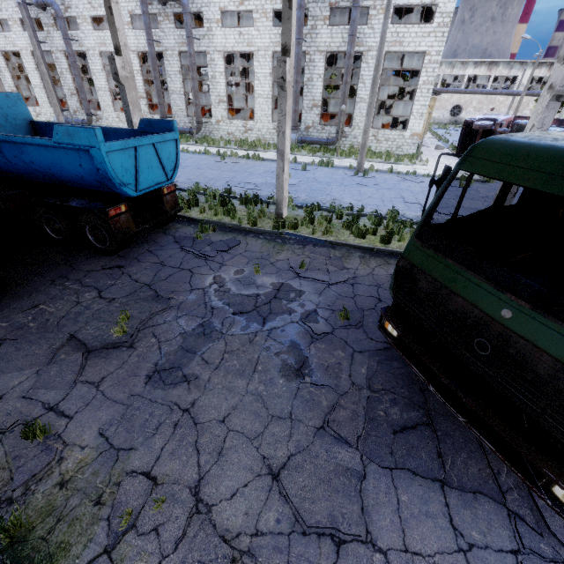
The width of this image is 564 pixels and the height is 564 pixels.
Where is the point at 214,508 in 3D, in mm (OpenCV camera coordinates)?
(-776, 2614, 3248)

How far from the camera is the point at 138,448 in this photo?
376 centimetres

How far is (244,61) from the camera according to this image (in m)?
39.2

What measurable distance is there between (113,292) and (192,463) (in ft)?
15.1

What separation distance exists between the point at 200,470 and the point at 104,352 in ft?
9.43

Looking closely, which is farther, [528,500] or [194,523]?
[528,500]

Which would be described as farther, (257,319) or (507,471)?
(257,319)

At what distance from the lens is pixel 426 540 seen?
3.08 m

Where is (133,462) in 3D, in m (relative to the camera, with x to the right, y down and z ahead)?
(-1.91, 2.32, 3.62)

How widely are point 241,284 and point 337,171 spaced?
13.8 meters

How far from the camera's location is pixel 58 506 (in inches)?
127

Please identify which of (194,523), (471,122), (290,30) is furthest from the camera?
(471,122)

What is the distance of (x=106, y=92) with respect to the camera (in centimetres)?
2958

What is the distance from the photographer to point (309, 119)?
25062 millimetres

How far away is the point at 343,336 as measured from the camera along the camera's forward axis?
5660 millimetres

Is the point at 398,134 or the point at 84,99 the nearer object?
the point at 398,134

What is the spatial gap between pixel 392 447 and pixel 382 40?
1841 cm

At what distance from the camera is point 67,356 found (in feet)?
16.1

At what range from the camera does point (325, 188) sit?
1469 cm

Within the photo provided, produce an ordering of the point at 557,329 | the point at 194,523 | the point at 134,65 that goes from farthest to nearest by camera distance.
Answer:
the point at 134,65 → the point at 194,523 → the point at 557,329

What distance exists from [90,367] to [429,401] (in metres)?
5.65

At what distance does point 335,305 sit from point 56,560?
554cm

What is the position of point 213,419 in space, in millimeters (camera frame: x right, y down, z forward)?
(-1002, 2010, 4137)
